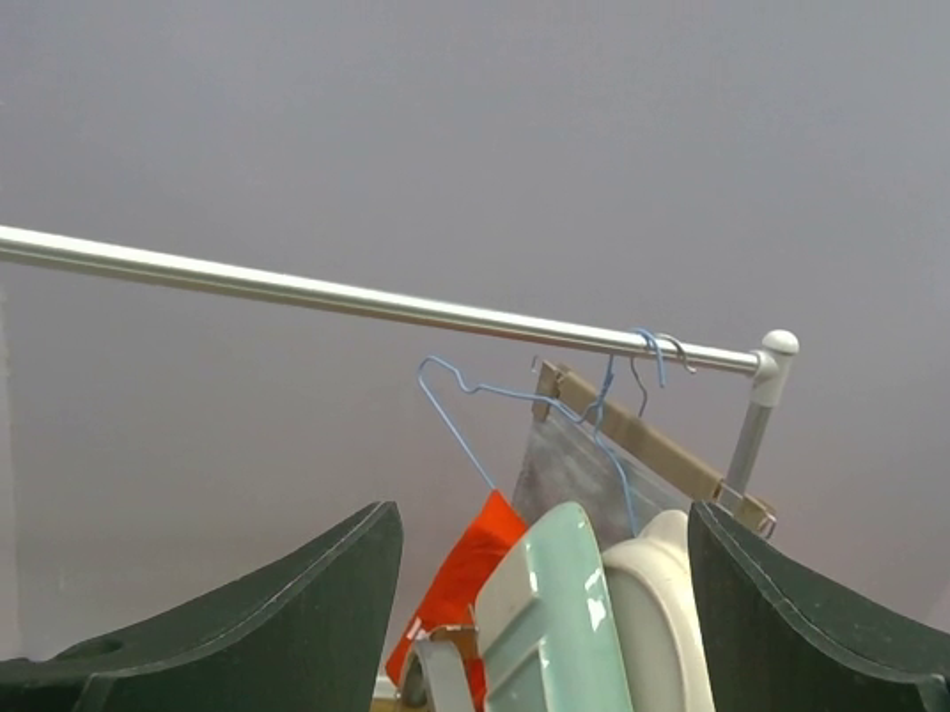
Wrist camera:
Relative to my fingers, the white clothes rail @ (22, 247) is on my left.
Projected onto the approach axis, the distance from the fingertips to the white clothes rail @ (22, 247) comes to two hundred thirty-two millimetres.
